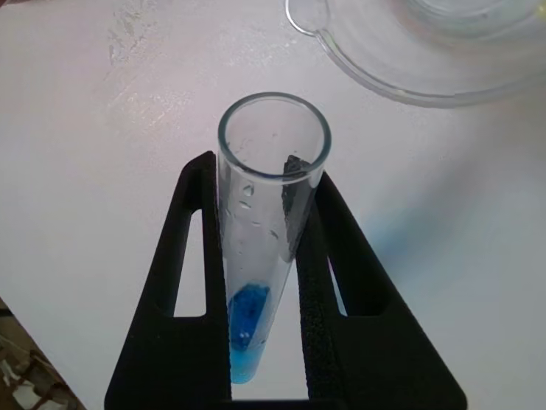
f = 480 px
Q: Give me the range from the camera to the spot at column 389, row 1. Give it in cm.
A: 18.1 cm
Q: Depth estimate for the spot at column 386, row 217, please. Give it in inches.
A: 8.6 in
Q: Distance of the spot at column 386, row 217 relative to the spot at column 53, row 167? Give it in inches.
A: 8.5 in
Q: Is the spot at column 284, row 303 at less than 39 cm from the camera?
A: yes
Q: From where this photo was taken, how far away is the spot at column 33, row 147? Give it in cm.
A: 30.5 cm
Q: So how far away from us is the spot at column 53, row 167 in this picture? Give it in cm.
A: 30.4 cm
